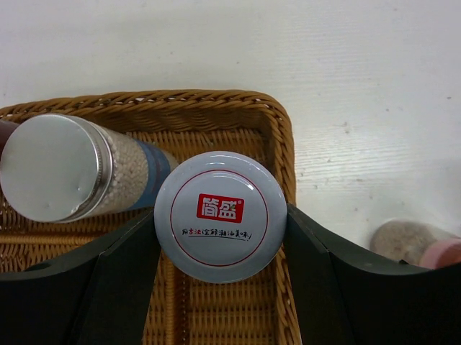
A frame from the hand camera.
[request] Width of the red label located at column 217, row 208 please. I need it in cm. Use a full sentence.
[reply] In reality, the red label located at column 217, row 208 is 1.1 cm wide.
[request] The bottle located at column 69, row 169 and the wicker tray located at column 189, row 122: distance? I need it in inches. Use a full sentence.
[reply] The straight-line distance between the bottle located at column 69, row 169 and the wicker tray located at column 189, row 122 is 5.8 in.
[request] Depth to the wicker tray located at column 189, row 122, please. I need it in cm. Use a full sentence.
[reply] The z-distance from the camera to the wicker tray located at column 189, row 122 is 27.7 cm.
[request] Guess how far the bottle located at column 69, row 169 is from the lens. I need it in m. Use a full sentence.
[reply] Looking through the camera, the bottle located at column 69, row 169 is about 0.146 m away.
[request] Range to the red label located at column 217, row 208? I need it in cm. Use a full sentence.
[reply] The distance between the lens and the red label located at column 217, row 208 is 12.7 cm.
